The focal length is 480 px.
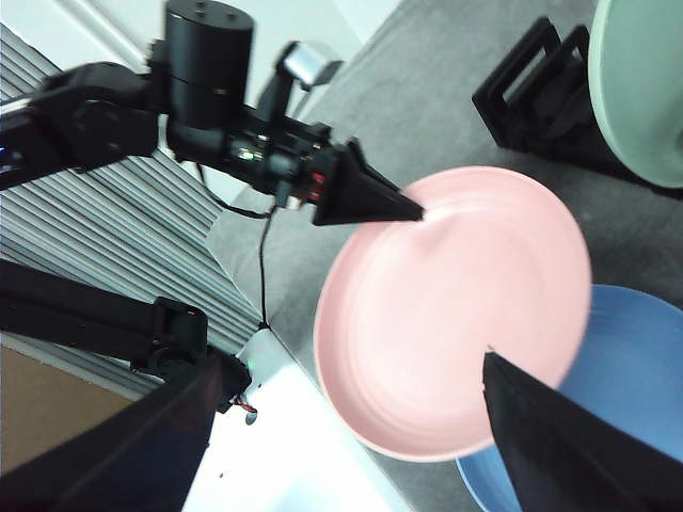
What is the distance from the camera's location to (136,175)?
1.433 meters

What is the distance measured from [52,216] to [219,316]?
25.63 inches

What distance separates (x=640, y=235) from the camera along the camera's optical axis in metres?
0.411

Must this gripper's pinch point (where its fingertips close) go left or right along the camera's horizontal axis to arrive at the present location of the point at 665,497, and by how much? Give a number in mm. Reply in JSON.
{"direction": "right", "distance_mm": 42}

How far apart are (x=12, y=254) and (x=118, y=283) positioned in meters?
0.295

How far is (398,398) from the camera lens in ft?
1.080

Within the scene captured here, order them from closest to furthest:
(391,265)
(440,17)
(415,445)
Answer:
(415,445) < (391,265) < (440,17)

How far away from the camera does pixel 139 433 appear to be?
0.277 ft

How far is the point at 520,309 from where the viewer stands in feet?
0.995

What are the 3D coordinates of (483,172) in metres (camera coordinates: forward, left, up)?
(0.335, -0.093, 0.057)

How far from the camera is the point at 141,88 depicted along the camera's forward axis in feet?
1.075

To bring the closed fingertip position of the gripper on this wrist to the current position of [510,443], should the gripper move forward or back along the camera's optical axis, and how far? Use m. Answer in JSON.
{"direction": "back", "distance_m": 0.019}

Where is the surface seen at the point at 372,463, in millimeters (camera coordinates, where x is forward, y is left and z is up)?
(445, -21, -193)

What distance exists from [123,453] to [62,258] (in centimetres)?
155.2

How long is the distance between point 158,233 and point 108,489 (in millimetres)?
1566

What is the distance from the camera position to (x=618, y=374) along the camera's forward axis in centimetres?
35.6

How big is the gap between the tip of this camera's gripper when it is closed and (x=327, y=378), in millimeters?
233

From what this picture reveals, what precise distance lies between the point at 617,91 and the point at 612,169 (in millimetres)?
126

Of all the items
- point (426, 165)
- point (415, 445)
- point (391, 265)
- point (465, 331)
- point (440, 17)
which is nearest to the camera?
point (415, 445)

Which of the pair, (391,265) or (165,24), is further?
(391,265)

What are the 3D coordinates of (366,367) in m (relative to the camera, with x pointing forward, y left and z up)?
(0.357, -0.012, -0.084)

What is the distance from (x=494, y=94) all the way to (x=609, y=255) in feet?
0.681

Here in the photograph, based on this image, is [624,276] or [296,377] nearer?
[624,276]

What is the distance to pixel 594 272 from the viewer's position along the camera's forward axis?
417 millimetres

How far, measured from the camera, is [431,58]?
2.497 ft

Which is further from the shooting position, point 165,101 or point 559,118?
point 559,118

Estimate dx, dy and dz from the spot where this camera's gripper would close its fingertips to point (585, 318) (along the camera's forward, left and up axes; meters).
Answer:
(0.125, -0.120, -0.003)
